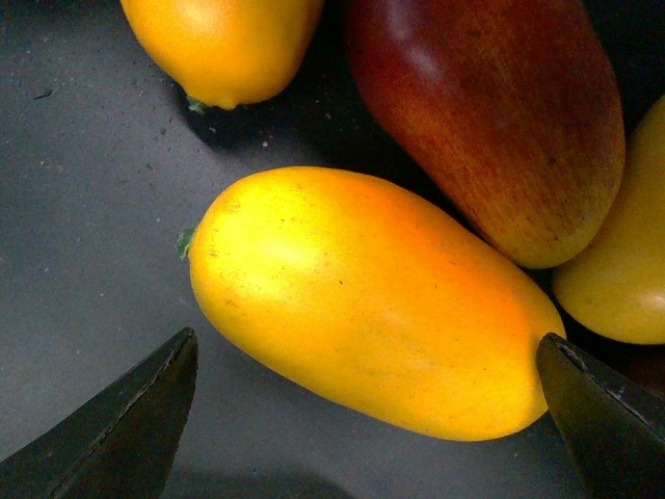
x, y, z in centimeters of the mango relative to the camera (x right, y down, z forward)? 0.7, 1.0, 9.1
